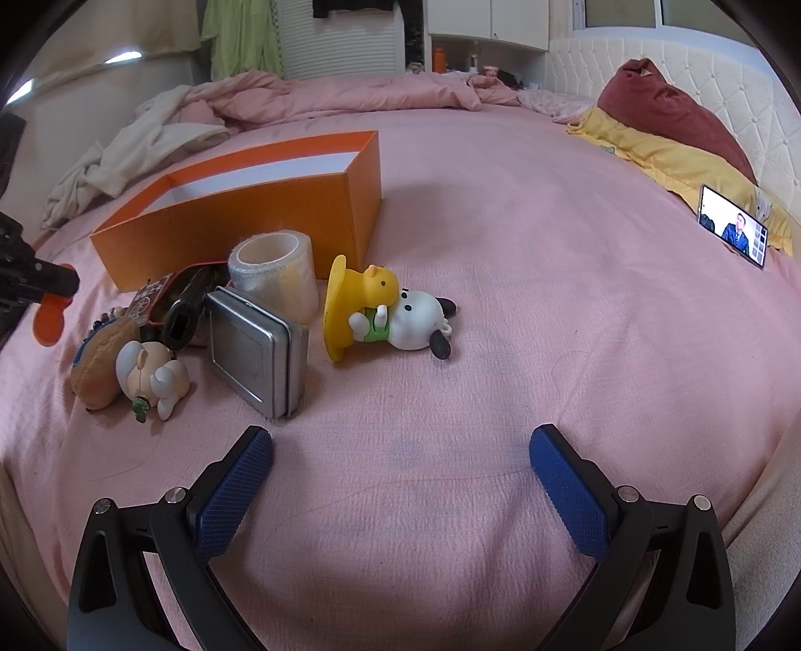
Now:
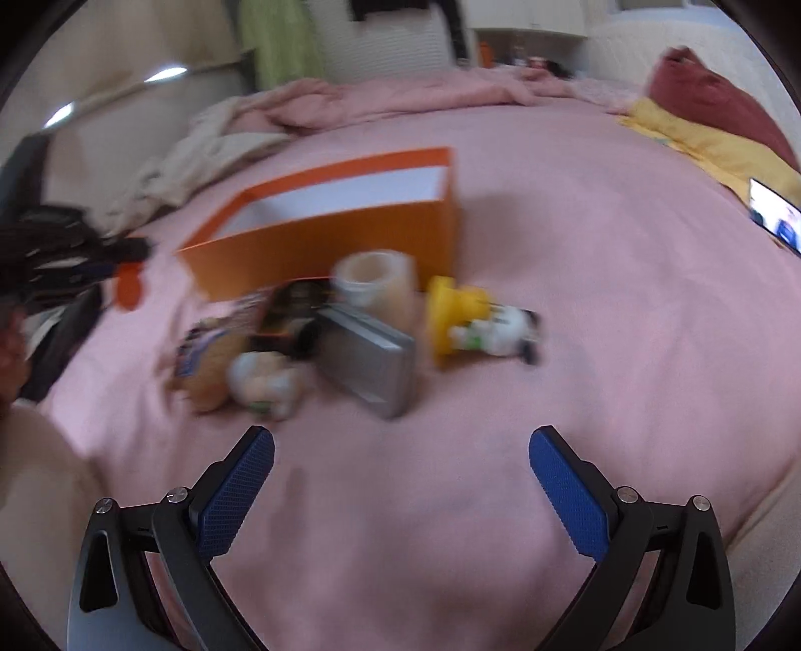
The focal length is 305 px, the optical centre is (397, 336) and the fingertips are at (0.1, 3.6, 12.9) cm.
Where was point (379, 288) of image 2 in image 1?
[272, 270]
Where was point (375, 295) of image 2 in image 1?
[267, 277]
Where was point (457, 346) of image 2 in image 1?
[359, 338]
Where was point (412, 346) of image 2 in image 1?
[301, 336]
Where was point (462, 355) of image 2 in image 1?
[365, 348]
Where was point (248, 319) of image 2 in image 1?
[145, 307]
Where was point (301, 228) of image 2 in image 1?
[206, 206]
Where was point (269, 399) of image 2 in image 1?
[147, 395]
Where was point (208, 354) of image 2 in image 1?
[93, 343]
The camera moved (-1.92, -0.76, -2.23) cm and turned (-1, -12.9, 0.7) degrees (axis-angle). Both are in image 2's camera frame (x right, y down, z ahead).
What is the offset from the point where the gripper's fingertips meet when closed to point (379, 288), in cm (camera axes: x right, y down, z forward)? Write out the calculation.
In image 1: (272, 270)
Lens distortion: too large to triangulate
Depth ≈ 16.6 cm
Right of the camera = (x - centre x) · depth / focal length = (379 - 397) · 16.6 / 305 = -1.0 cm
Down from the camera = (y - centre y) · depth / focal length = (288 - 336) · 16.6 / 305 = -2.6 cm
From the fingertips = (right, down, depth) - fingertips = (-1.0, -2.6, 16.6) - (0.1, 3.6, 12.9) = (-1.1, -6.2, 3.7) cm
Between the fingers? no
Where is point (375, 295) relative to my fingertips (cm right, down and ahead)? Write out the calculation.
In image 1: (267, 277)
Lens distortion: too large to triangulate
Depth ≈ 16.7 cm
Right of the camera = (x - centre x) · depth / focal length = (375 - 397) · 16.7 / 305 = -1.2 cm
Down from the camera = (y - centre y) · depth / focal length = (295 - 336) · 16.7 / 305 = -2.2 cm
From the fingertips = (right, down, depth) - fingertips = (-1.2, -2.2, 16.7) - (0.1, 3.6, 12.9) = (-1.3, -5.8, 3.8) cm
Between the fingers? no
